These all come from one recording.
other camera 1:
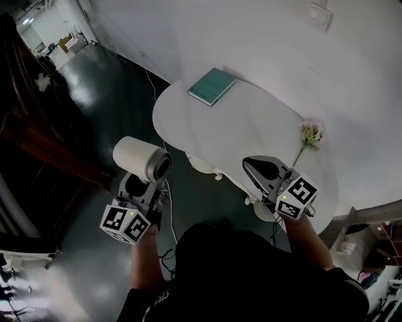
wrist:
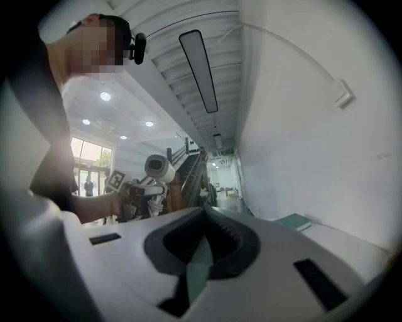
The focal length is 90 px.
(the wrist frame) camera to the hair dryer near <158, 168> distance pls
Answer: It's roughly 245 mm from the lens.
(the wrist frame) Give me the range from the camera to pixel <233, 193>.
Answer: Depth: 5012 mm.
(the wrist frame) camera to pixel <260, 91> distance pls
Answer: 828 mm, roughly.
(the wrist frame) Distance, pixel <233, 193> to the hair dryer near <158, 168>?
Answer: They're about 5447 mm apart.
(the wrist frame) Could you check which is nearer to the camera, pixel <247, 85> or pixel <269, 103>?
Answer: pixel <269, 103>
